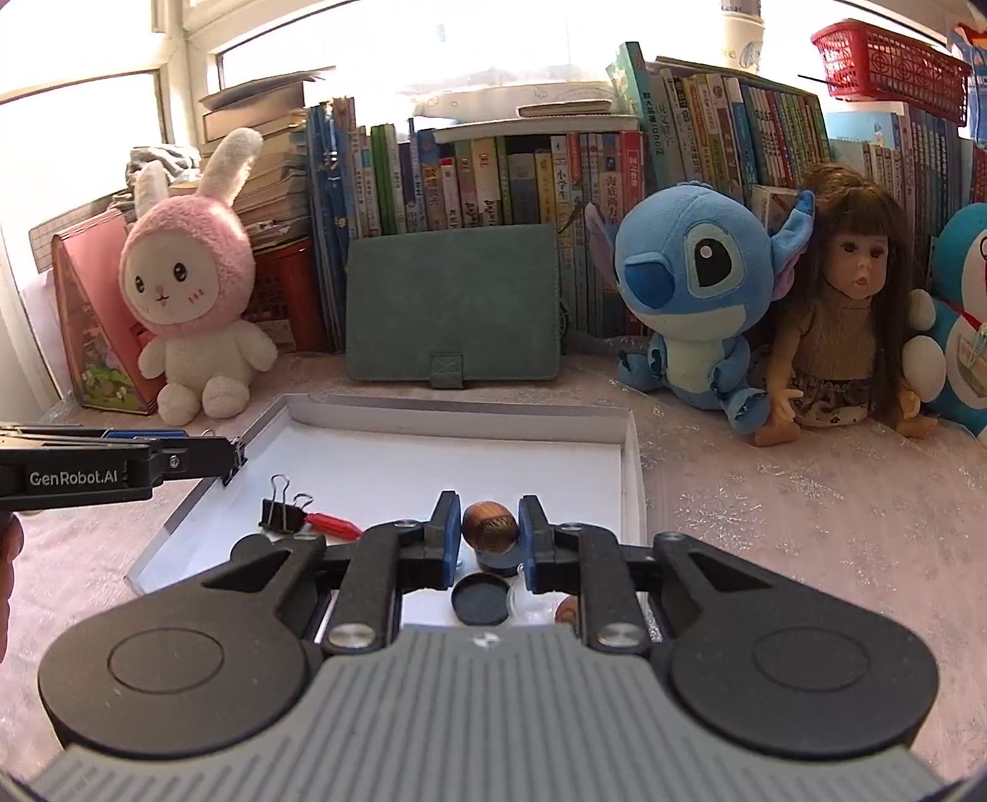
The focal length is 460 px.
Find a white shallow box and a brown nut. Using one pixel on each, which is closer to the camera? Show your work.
White shallow box: pixel (375, 461), depth ≈ 34.7 cm
Brown nut: pixel (488, 522), depth ≈ 13.2 cm
Depths: 13.2 < 34.7
Answer: brown nut
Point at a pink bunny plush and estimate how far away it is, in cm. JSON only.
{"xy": [186, 263], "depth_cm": 35.3}
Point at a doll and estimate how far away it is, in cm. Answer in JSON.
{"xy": [831, 369], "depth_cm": 32.2}
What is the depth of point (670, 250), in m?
0.297
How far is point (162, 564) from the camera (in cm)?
23.6
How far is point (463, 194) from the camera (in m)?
0.451
